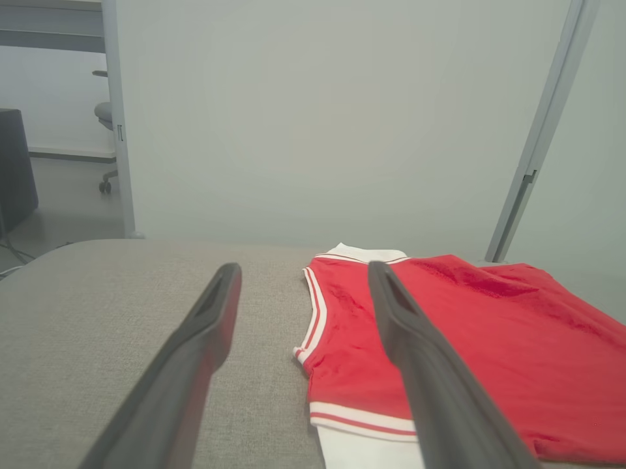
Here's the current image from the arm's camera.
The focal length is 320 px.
Query: Does the garment at pixel <479, 339> lie farther from the camera than point <135, 215>?
Options: No | Yes
Result: No
Query: Between point <239, 448> and point <226, 229>, how much farther out is the latter?
Options: 223.2 centimetres | 420.9 centimetres | 118.4 centimetres | 62.8 centimetres
Result: 62.8 centimetres
Query: What's the distance from my viewpoint to point <436, 339>?
Options: 7.1 centimetres | 15.2 centimetres | 3.3 centimetres
Result: 7.1 centimetres
Query: Depth to point <599, 32>, please.
Options: 70.8 centimetres | 100.3 centimetres | 50.0 centimetres
Result: 70.8 centimetres
Query: From the camera, how far is point <475, 281>?
Options: 158.2 centimetres | 22.9 centimetres | 43.6 centimetres | 83.1 centimetres
Result: 43.6 centimetres
